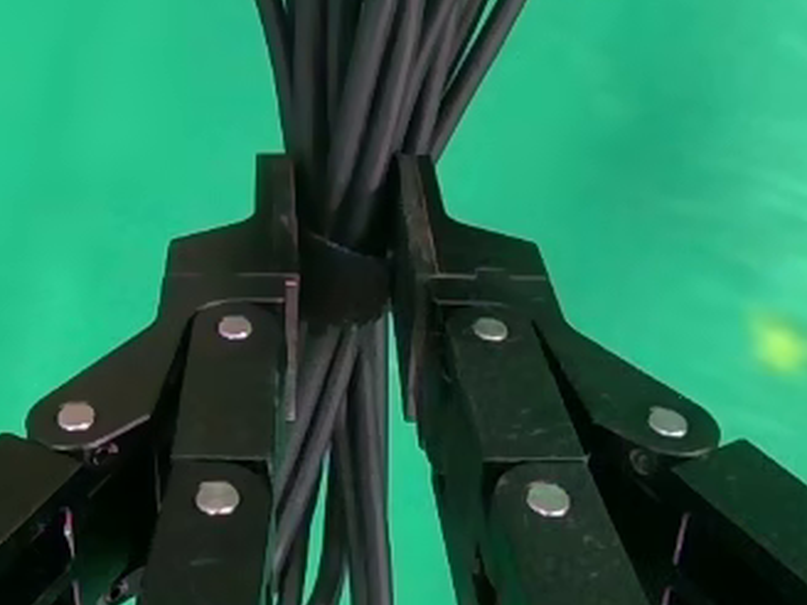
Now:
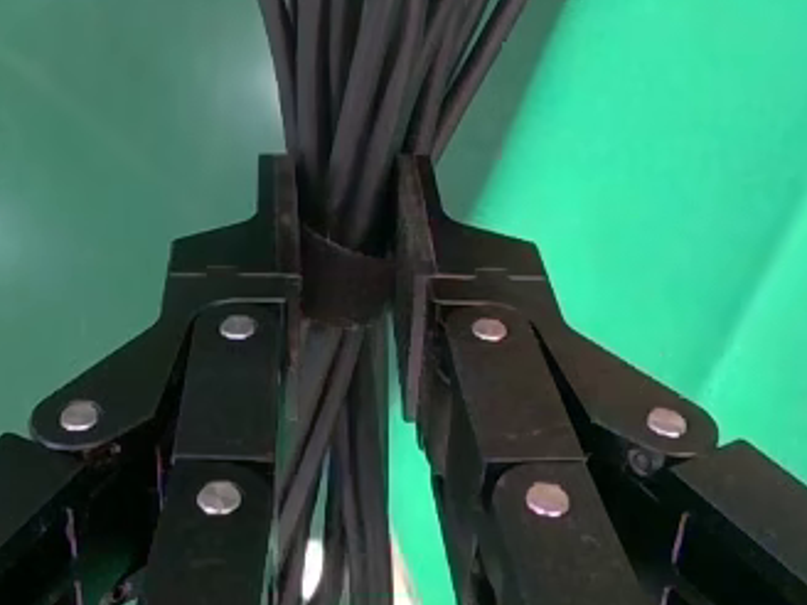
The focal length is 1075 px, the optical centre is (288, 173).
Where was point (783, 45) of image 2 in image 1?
[6, 133]
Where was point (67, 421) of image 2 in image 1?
on the gripper
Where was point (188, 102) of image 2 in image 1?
out of view
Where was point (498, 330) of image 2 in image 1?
on the gripper
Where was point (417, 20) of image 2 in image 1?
moved
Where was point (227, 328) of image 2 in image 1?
on the gripper
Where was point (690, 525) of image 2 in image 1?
on the gripper
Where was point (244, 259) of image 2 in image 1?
on the gripper
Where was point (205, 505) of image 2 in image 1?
on the gripper
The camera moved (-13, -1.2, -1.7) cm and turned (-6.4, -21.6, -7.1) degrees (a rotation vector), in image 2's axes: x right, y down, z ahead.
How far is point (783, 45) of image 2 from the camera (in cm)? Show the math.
Match in image 1: (6, 133)
Lens distortion: small
Without the rotation = (6, 133) rotated by (6.4, 21.6, 7.1) degrees = (431, 4)
Shift in x = 431 - 783 = -352 px
Pixels from centre = 431 - 288 = 143 px
Depth = (focal length * move right - pixels from centre * move ahead) / shift = (1075 * (-13) - 143 * (-1.7)) / (-352) = (-13975 - (-243.1)) / (-352) = -13731.9 / (-352) = 39.0 cm
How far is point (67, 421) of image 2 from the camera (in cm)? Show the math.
Match in image 1: it moves with the camera, so can't triangulate
Depth by eye ~ 10.7 cm
